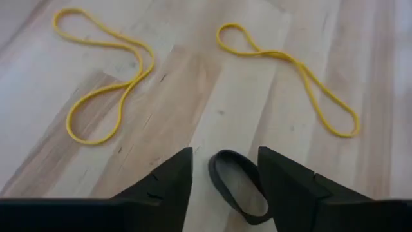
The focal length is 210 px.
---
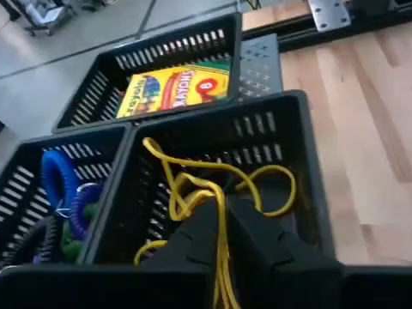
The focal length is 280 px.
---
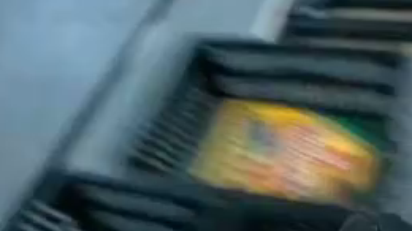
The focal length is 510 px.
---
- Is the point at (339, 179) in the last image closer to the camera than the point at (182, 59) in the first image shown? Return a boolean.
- false
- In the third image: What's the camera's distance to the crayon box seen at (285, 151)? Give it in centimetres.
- 30 centimetres
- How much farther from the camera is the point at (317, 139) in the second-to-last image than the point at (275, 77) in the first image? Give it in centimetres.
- 18 centimetres
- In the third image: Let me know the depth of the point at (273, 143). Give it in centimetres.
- 31 centimetres
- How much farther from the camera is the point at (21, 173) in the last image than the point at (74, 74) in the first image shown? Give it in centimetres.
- 173 centimetres
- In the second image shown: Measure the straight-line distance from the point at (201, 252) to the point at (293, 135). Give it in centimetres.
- 12 centimetres
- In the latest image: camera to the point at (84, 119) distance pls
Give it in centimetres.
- 194 centimetres
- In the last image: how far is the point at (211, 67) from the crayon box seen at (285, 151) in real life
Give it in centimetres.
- 9 centimetres
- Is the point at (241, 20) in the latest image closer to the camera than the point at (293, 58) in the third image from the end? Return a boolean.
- false
